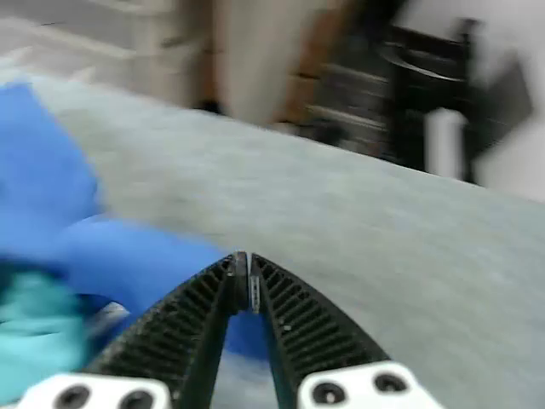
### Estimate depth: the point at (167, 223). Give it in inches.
14.6

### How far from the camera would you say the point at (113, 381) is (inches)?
2.9

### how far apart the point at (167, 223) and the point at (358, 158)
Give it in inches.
8.3

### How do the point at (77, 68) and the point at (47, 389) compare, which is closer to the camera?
point at (47, 389)

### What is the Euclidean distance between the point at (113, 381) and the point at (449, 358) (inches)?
13.2

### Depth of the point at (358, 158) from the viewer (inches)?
16.4

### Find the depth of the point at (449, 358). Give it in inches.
13.1

